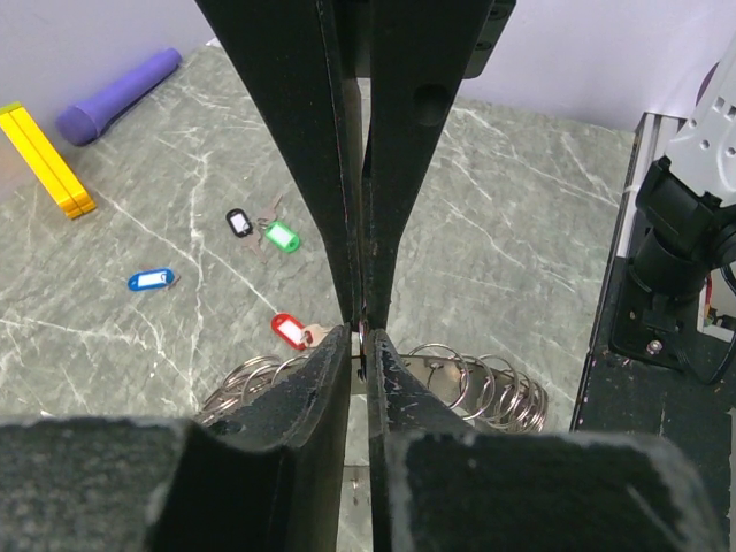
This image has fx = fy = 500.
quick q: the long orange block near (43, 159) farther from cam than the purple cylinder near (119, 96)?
No.
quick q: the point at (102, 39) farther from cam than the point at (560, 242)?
Yes.
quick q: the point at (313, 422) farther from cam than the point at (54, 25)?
No.
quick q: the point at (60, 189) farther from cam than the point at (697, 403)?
Yes.
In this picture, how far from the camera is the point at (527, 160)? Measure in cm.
61.9 centimeters.
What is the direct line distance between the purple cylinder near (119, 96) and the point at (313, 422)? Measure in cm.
77.9 centimeters.
